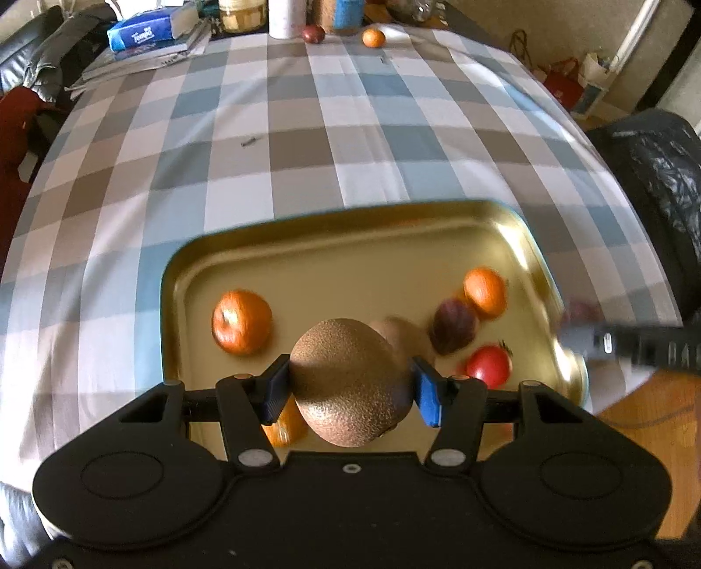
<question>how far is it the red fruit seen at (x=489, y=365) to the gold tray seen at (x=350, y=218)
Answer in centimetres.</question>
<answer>15.5</answer>
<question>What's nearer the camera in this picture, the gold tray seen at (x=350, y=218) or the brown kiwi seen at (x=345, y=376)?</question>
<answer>brown kiwi</answer>
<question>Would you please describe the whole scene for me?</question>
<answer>A black gripper reaches in over a table, where a shallow golden tray holds several round fruits in orange, red, brown and dark purple. Two more small round items sit near the far edge of the table, along with some containers and a blue and white packet. Dark seats can be seen on either side.</answer>
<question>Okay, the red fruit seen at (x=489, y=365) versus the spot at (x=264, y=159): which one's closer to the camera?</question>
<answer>red fruit seen at (x=489, y=365)</answer>
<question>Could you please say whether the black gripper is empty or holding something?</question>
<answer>Holding a round brown object</answer>
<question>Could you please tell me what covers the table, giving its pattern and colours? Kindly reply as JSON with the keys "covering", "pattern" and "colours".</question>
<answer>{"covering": "tablecloth", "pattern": "checked", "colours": ["blue", "white", "grey-brown"]}</answer>
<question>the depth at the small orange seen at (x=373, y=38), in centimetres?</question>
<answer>42.7</answer>
